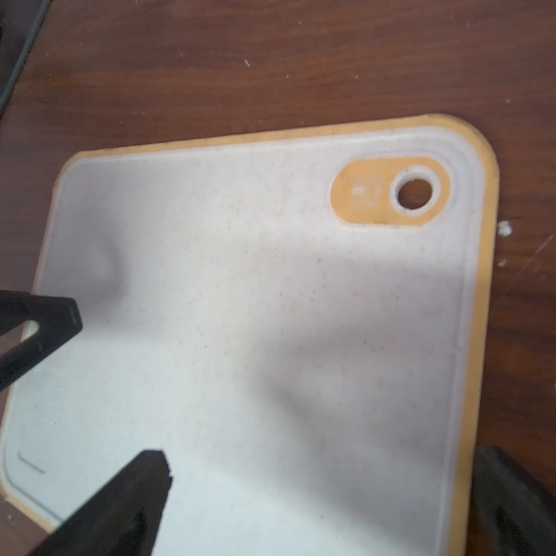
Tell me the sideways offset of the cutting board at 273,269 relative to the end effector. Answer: Left: 1.5cm
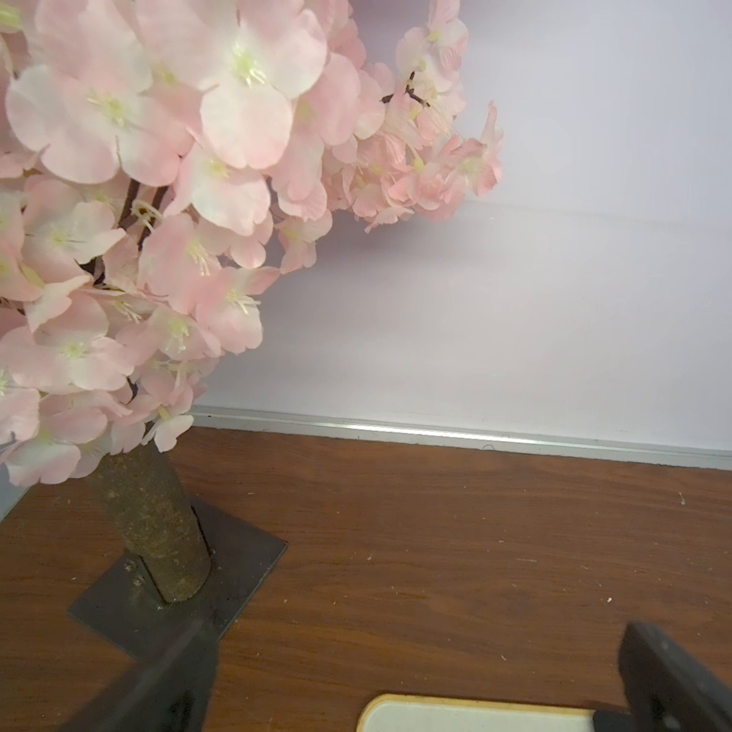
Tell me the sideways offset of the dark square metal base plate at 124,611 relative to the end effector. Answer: Left: 26.2cm
